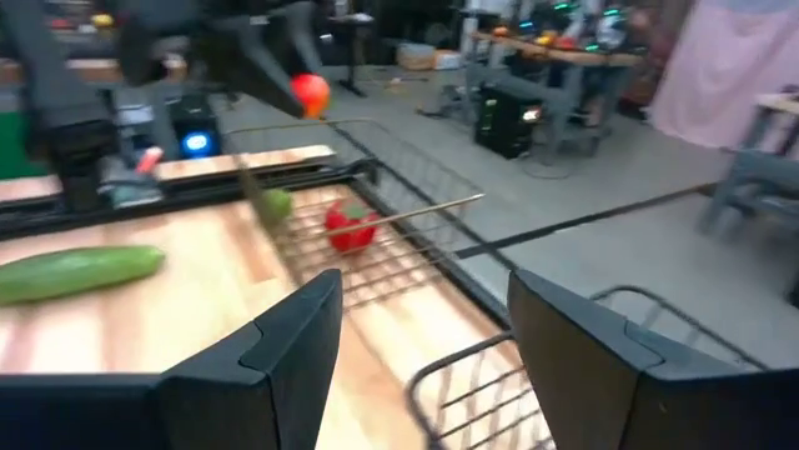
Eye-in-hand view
In terms of distance to the camera, which is greater: the red tomato at (308, 85) or the cucumber? Answer: I'd go with the cucumber.
The red tomato at (308, 85) — how wide is it in reality? Answer: Close to 1.0 in.
